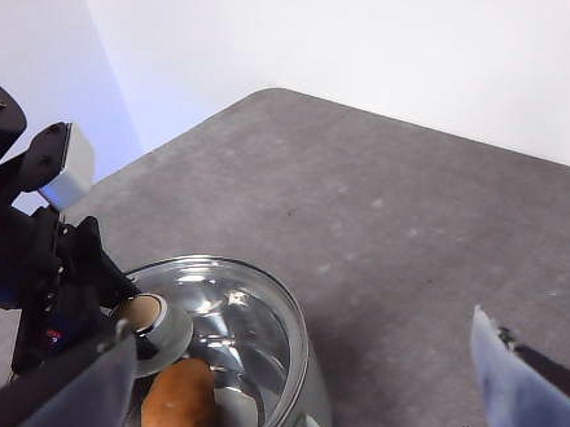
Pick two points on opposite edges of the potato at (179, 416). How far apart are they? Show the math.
Actual span ~ 5.8 cm
Endpoints: (141, 416), (215, 416)
Apparent span = 215 - 141 = 74 px
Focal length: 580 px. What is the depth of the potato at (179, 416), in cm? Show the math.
Distance from the camera = focal length * actual span / apparent span = 580 * 5.8 / 74 = 45.5 cm
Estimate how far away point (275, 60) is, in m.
1.101
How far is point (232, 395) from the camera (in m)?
0.573
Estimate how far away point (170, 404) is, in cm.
46.1
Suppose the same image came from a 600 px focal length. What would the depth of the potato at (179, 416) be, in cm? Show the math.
Distance from the camera = focal length * actual span / apparent span = 600 * 5.8 / 74 = 47.0 cm
